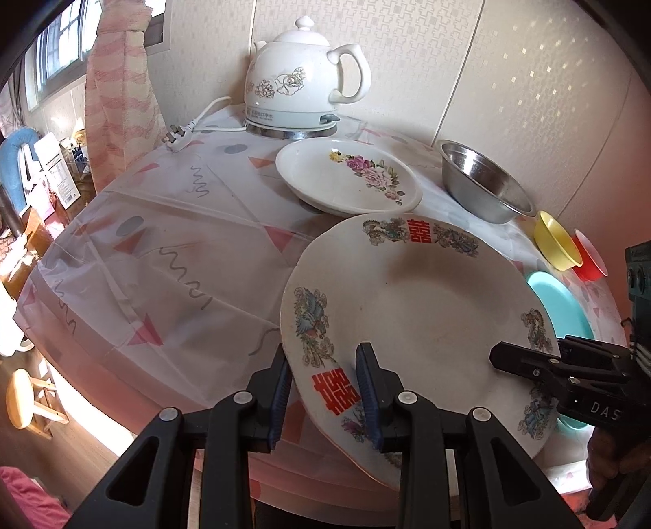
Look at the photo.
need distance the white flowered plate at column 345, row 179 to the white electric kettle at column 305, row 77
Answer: about 15.7 centimeters
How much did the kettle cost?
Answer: Can't tell from the photo
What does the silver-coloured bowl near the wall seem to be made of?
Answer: Shiny metal, likely stainless steel
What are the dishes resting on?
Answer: A table with a patterned covering
